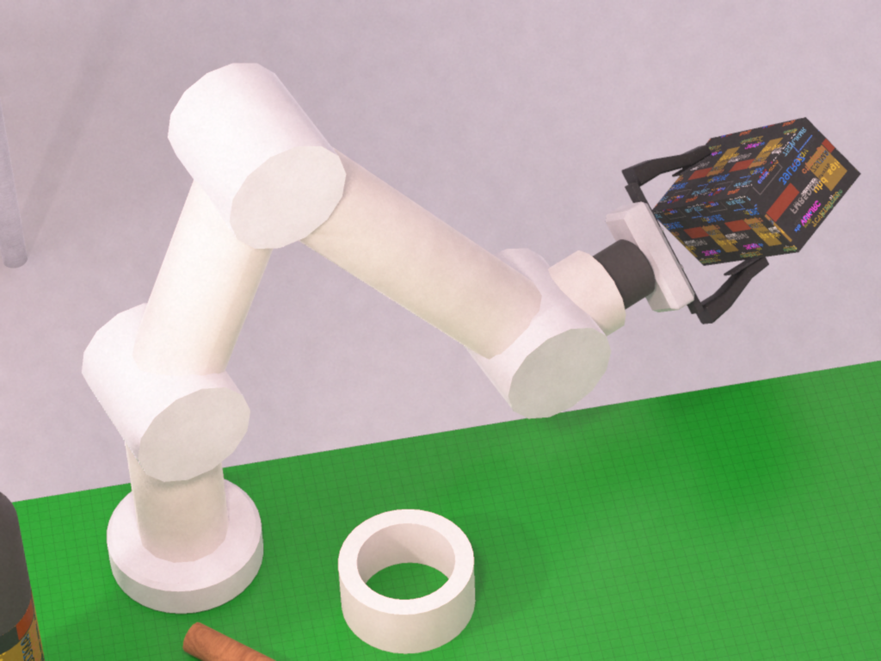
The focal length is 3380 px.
pixel (152, 305) z distance from camera: 2.47 m
the box located at (757, 193) depth value: 2.64 m
pixel (580, 309) camera range: 2.63 m
pixel (580, 309) ↔ the box located at (757, 193) distance: 0.17 m
pixel (846, 169) distance from viewpoint: 2.67 m
distance between pixel (846, 169) and pixel (152, 305): 0.58 m
pixel (626, 293) distance from viewpoint: 2.66 m
